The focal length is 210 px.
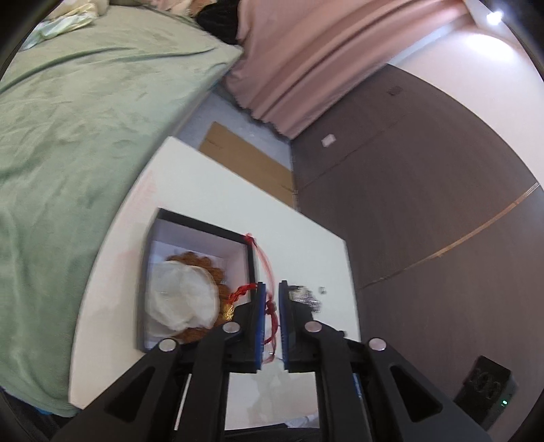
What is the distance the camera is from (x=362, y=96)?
3.921 ft

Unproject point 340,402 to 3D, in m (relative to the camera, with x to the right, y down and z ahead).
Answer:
(0.019, 0.048, 0.042)

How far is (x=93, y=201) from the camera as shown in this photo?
0.542 ft

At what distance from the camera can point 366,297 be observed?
73.3cm

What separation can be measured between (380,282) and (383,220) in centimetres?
26.4

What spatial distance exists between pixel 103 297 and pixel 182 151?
23.7 centimetres

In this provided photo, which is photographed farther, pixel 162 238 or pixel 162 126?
pixel 162 126

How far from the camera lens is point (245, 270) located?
21.1cm

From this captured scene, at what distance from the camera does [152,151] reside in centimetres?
26.5

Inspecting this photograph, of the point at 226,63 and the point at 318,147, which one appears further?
the point at 318,147

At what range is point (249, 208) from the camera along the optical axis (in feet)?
1.09

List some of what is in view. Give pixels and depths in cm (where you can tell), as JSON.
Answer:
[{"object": "white flower", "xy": [182, 299], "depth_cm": 16.9}, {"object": "black jewelry box", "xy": [250, 258], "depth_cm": 21.4}, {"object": "brown bead bracelet", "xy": [204, 264]}]

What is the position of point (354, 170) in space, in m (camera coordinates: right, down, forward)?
(0.449, -0.344, 1.047)

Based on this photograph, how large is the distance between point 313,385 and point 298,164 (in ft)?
4.88

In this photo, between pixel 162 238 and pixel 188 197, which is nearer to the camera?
pixel 162 238

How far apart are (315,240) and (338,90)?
1.48 m

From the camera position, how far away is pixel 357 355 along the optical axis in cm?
6.6

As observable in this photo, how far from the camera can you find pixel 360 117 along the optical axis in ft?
3.75
